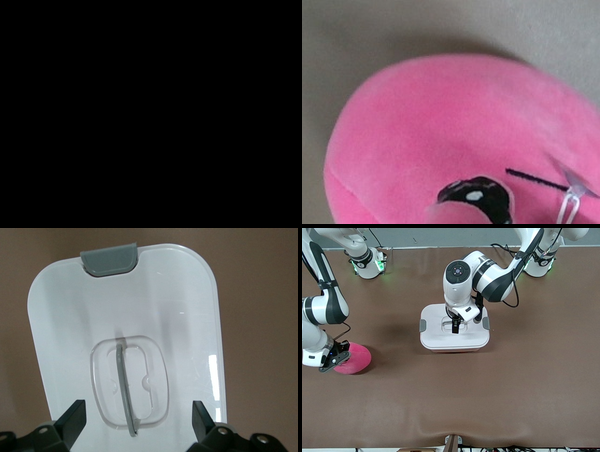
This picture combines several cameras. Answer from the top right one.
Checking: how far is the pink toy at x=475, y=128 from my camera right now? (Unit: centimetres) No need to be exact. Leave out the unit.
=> 25
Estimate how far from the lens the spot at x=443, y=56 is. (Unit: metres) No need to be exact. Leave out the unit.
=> 0.29
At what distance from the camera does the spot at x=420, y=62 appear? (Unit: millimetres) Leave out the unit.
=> 293
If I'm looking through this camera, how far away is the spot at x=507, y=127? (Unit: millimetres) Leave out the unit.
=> 251
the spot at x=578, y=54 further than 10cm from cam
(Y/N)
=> Y
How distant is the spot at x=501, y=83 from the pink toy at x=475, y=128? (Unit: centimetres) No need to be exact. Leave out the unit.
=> 5
